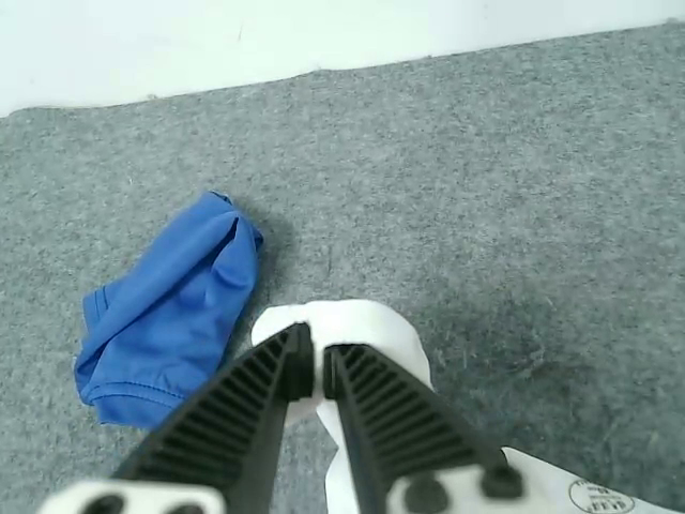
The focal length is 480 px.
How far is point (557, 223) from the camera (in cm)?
35.3
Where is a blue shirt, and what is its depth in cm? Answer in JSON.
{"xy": [166, 311], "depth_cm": 32.8}
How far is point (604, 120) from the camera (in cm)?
39.2
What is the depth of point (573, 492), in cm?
25.7
